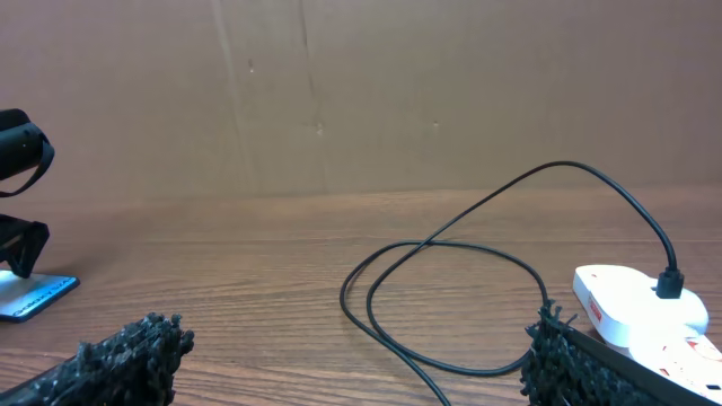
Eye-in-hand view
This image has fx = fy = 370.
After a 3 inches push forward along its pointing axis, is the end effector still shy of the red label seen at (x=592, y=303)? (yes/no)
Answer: yes
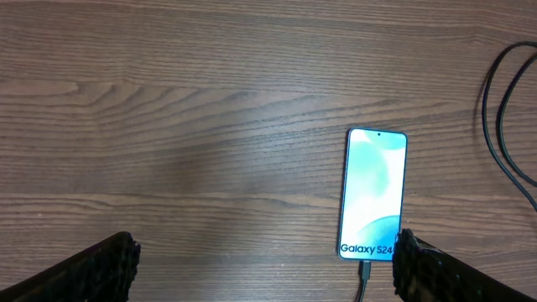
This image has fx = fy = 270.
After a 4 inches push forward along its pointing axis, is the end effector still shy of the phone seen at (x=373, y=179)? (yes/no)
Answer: yes
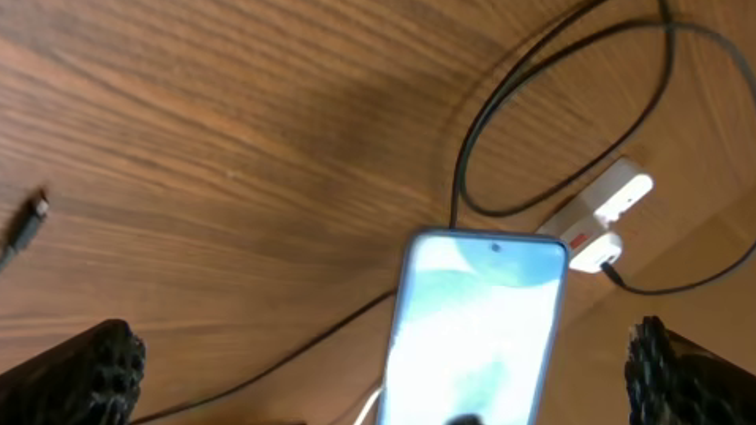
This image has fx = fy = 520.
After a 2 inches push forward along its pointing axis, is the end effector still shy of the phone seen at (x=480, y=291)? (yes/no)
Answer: yes
